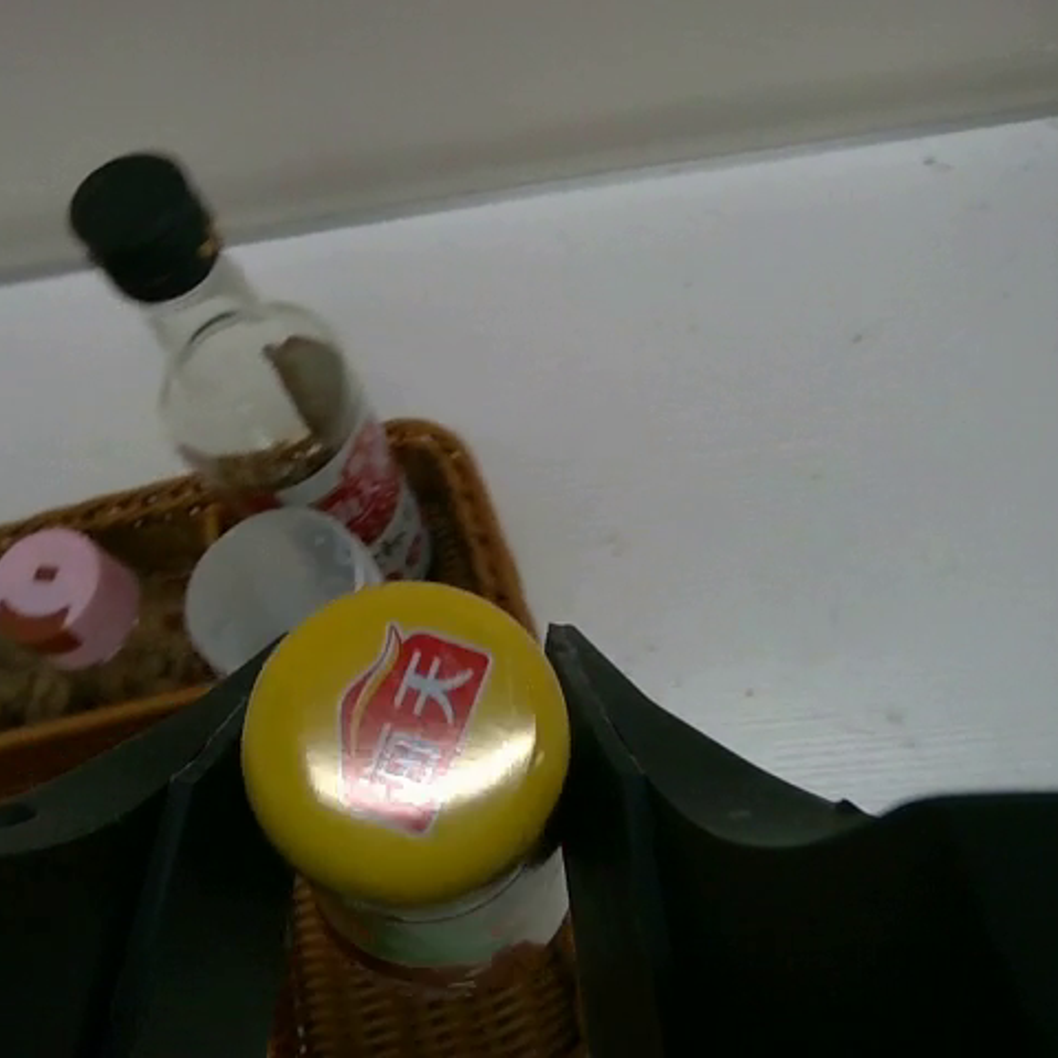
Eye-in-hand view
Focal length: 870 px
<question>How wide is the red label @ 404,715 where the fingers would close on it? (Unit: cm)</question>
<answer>1.4 cm</answer>
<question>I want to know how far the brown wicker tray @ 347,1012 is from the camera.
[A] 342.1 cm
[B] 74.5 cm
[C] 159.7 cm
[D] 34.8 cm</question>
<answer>[D]</answer>
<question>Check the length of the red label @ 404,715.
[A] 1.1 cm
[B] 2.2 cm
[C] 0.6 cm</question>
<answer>[B]</answer>
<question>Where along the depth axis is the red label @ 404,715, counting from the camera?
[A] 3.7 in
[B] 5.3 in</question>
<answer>[A]</answer>
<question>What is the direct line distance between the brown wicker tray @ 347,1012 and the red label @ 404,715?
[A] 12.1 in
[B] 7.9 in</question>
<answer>[A]</answer>
